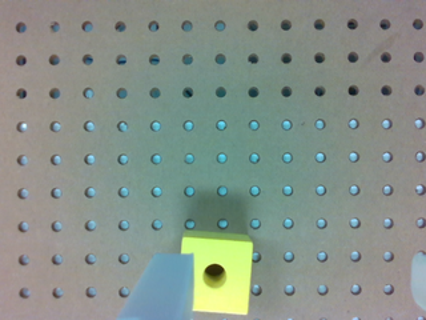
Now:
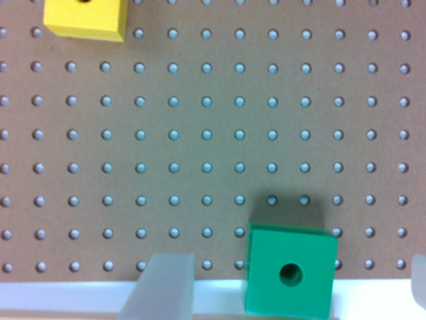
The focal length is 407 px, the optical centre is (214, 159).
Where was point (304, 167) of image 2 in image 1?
out of view
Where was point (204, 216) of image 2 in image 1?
out of view
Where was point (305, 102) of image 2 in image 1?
out of view
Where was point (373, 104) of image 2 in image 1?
out of view
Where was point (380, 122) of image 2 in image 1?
out of view
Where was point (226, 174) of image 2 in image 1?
out of view
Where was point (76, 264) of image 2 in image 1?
out of view
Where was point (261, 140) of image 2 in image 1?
out of view
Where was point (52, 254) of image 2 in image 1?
out of view
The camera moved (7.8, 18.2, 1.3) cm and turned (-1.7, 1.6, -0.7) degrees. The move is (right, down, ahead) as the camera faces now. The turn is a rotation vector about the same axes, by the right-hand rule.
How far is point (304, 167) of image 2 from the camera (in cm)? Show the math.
In image 1: out of view, so can't triangulate
Depth by eye ≈ 30.7 cm
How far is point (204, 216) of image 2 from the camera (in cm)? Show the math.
In image 1: out of view, so can't triangulate
Depth by eye ≈ 30.4 cm
